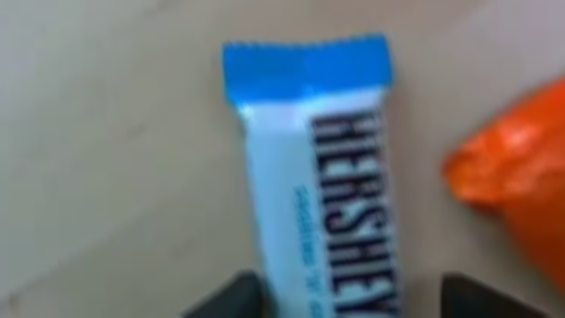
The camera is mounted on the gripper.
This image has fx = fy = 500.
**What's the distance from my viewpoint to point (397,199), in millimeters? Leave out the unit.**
107

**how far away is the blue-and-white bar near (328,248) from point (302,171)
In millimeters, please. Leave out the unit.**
16

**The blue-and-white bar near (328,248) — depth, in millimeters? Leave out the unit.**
99

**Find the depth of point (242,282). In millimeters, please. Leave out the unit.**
99

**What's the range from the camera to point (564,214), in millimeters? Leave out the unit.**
92

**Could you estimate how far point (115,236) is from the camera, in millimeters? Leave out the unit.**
109

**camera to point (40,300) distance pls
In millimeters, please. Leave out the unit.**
110

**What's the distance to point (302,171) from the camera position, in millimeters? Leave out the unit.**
99

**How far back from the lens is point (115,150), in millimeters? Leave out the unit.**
107

